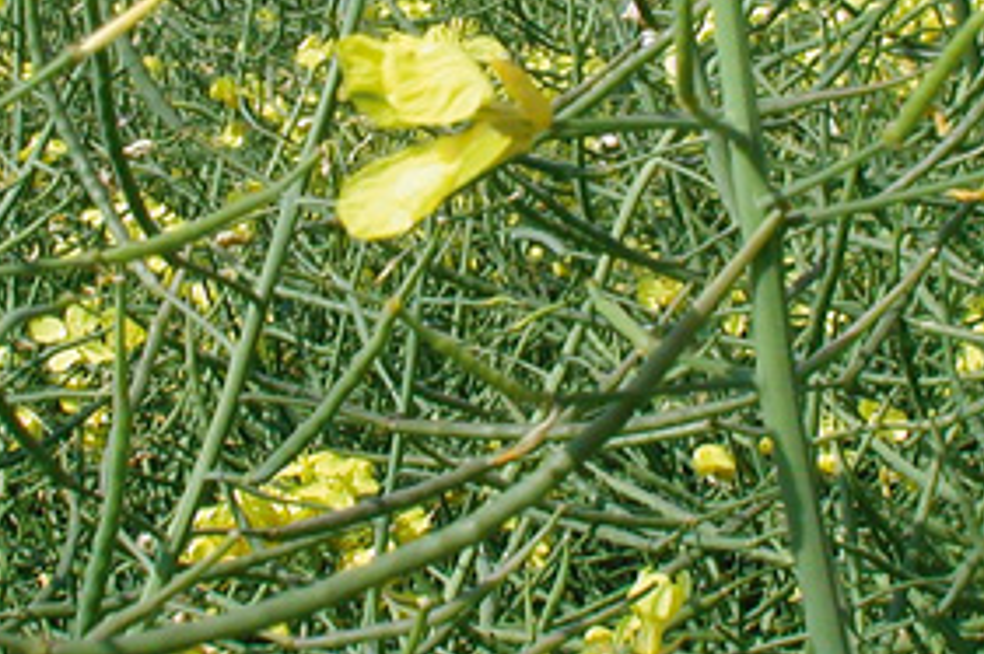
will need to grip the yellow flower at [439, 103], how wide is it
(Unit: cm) 1.6 centimetres
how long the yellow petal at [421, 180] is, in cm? 1.5 centimetres
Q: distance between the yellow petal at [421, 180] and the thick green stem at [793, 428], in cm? 3.5 centimetres
